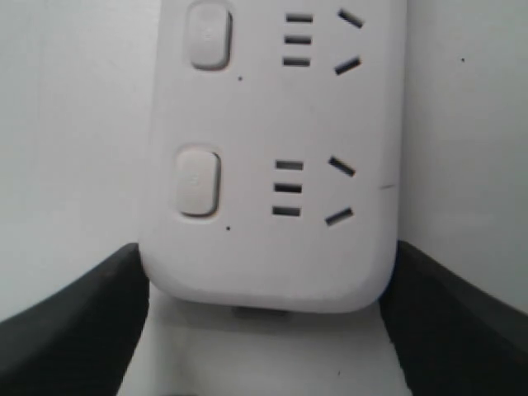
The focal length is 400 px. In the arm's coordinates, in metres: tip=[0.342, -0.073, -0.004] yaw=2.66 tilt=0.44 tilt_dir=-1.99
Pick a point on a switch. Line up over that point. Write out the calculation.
Switch: pixel (209, 20)
Going straight down, the gripper lands at: (268, 287)
Offset right in the image ≈ -0.017 m
Offset up in the image ≈ 0.078 m
Image right, in the arm's axes = (cos(yaw), sin(yaw)) = (cos(2.66), sin(2.66)) = (-0.886, 0.463)
Image up, in the arm's axes = (-sin(yaw), cos(yaw)) = (-0.463, -0.886)
Move = offset right · image right + offset up · image up = -0.017 · (-0.886, 0.463) + 0.078 · (-0.463, -0.886) = (-0.021, -0.077) m
Target = tip + move = (0.342, -0.073) + (-0.021, -0.077) = (0.321, -0.150) m
Length of the move = √((-0.021)² + (-0.077)²) = 0.080 m
Lined up before the move (within 0.02 m)? 0.080 ≥ 0.02, so no
